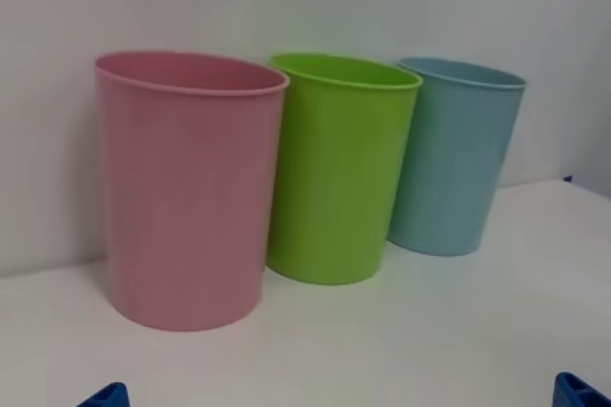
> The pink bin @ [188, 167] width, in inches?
5.4 in
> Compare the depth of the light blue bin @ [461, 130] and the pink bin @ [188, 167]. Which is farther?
the light blue bin
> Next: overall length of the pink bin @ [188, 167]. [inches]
10.1 in
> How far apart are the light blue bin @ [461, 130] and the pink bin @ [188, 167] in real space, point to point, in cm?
31.8 cm
